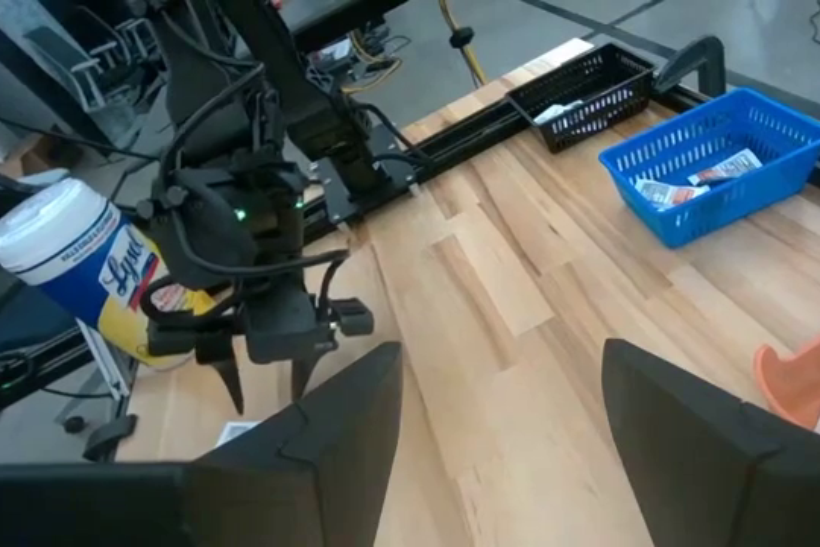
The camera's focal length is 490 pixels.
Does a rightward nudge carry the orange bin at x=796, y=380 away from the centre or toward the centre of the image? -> away from the centre
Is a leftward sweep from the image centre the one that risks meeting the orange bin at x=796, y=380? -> no
